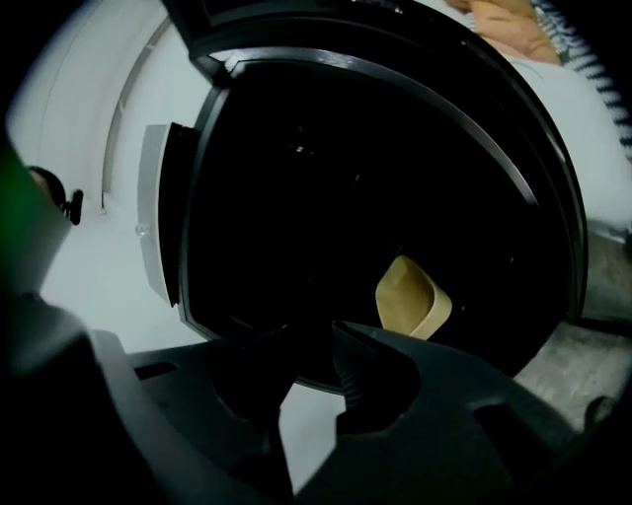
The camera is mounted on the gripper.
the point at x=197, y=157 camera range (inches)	4
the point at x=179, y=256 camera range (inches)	6
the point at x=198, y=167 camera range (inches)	4
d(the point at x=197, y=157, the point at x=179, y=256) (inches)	5
